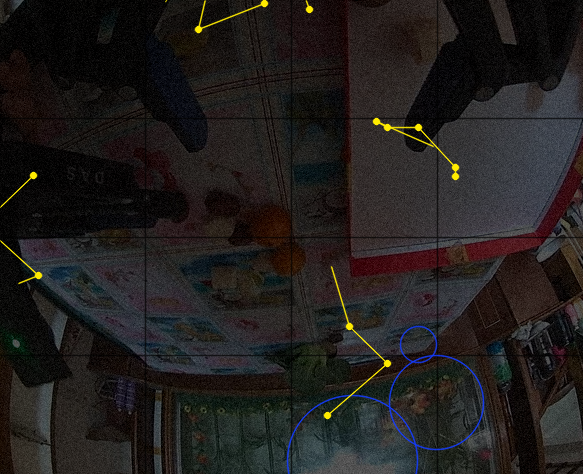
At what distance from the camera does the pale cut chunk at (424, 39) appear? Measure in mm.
Around 96mm.
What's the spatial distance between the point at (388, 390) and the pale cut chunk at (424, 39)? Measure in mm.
Around 1445mm.
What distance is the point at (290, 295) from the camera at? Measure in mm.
Around 335mm.
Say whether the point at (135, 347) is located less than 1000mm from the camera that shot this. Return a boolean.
True
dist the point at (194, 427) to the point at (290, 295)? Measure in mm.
Around 1458mm.
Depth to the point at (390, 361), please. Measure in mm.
Around 1170mm.
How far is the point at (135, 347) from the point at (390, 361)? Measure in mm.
Around 1138mm.
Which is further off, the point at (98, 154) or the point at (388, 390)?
The point at (388, 390).
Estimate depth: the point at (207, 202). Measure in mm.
Around 196mm.
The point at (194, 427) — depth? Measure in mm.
Around 1182mm.
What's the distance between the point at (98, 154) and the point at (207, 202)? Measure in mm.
Around 103mm.
